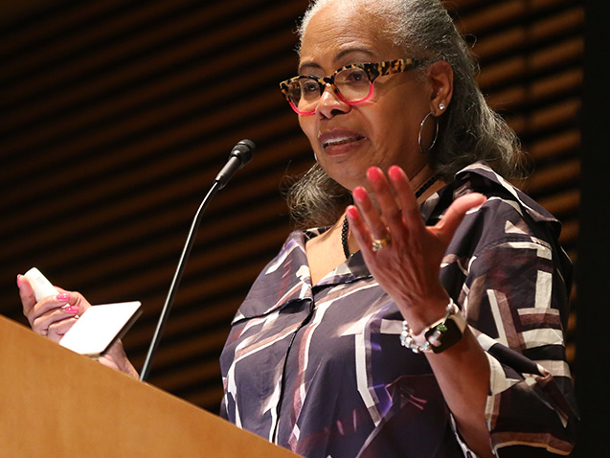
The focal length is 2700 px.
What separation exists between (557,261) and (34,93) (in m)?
8.51

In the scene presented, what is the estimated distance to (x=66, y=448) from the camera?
2520mm

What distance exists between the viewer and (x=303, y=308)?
430 centimetres

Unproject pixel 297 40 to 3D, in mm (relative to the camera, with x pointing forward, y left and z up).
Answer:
(10162, 29, 710)

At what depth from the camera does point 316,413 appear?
12.7 ft

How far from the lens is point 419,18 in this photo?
4.54 m

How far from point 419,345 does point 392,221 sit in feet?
0.96

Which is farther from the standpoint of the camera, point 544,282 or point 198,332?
point 198,332

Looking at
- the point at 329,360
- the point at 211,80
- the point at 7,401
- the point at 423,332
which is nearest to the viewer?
the point at 7,401

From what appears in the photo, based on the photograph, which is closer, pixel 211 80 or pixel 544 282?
pixel 544 282

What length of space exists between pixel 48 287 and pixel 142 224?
7.54 meters

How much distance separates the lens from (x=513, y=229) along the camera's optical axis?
3833mm

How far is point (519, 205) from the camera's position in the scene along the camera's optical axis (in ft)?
12.9

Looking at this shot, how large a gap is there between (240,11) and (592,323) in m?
3.77

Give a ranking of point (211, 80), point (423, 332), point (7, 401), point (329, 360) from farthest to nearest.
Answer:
point (211, 80)
point (329, 360)
point (423, 332)
point (7, 401)

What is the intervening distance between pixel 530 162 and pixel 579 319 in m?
1.24

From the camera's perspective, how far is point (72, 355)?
2.57 meters

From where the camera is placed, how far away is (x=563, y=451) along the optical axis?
3500 mm

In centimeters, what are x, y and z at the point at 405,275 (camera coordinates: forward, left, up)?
(314, -12, -5)

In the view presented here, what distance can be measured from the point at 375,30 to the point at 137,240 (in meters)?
7.16

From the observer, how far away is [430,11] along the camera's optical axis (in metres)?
4.58

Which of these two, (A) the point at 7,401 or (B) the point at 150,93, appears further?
(B) the point at 150,93

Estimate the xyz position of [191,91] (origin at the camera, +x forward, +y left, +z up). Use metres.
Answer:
(11.23, 0.48, 0.57)
